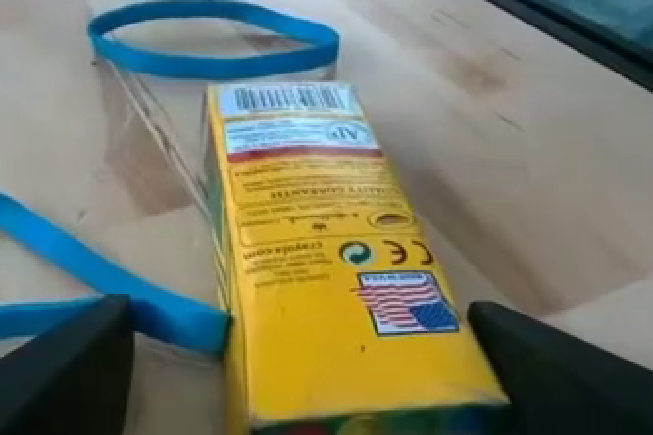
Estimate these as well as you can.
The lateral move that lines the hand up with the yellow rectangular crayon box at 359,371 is 7 millimetres to the right.
